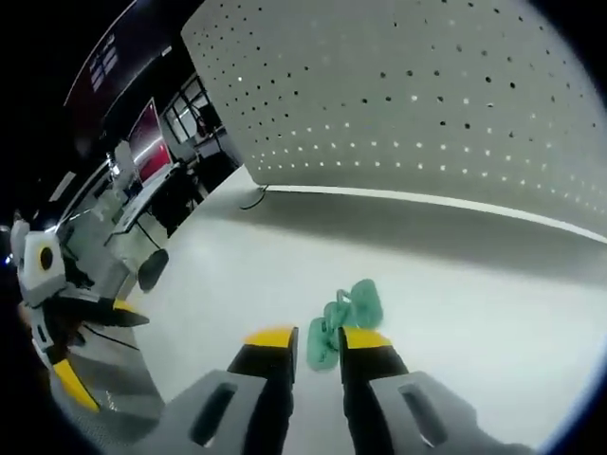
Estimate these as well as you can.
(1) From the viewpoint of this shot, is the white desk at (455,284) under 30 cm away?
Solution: yes
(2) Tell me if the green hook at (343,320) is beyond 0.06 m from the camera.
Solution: yes
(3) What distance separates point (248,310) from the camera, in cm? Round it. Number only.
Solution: 19
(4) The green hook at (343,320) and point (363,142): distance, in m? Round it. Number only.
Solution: 0.18
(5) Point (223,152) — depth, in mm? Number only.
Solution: 2155
